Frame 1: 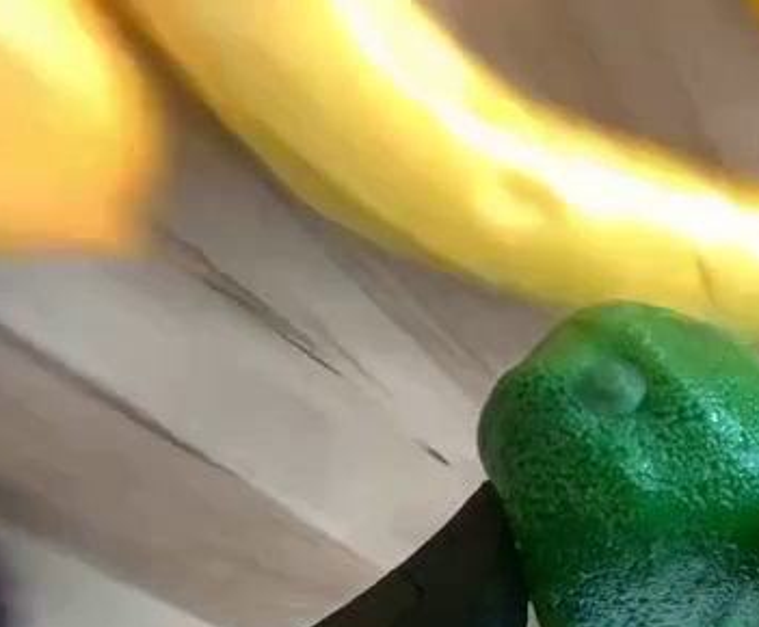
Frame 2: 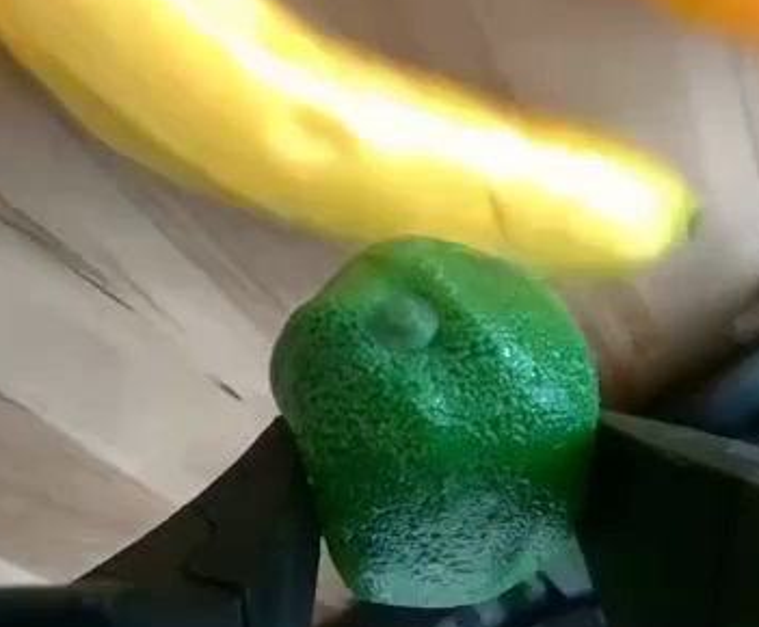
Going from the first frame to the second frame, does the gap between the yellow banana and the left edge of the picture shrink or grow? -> shrink
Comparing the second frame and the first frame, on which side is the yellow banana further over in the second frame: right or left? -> left
